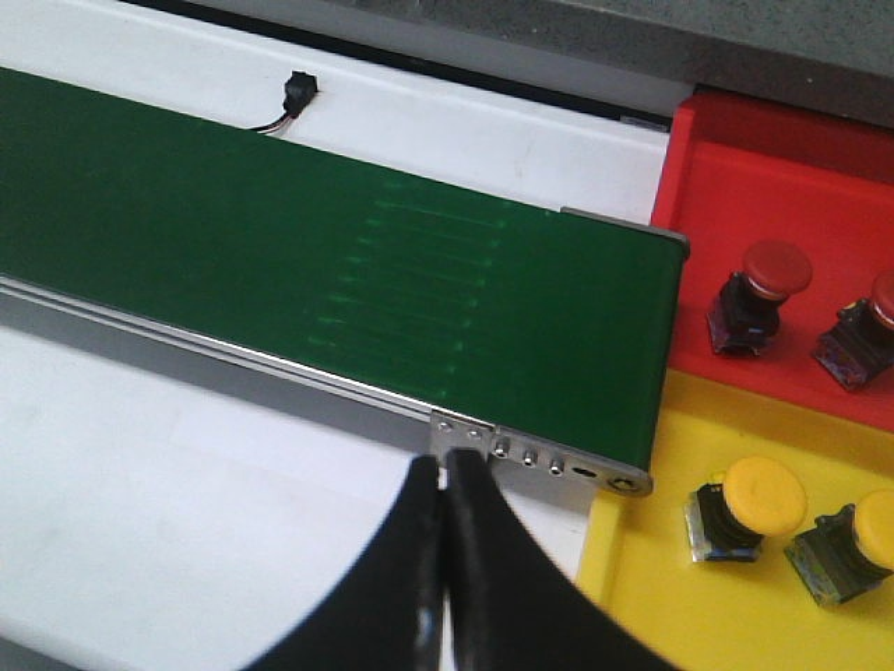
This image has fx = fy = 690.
Moving straight along its axis, the tool tip reaches the level of the yellow button at [764, 495] after 0.172 m.
The alignment correction needed for the yellow tray at [713, 615] in the gripper frame is 0.134 m to the right and 0.196 m down.
Measured left/right from the fingertips, the red button at [777, 266] sits 0.180 m to the right.
In this image, the depth of the yellow tray at [713, 615] is roughly 0.356 m.
Counting only the direction the gripper points, the red button at [777, 266] is ahead of the jaw tips by 0.273 m.
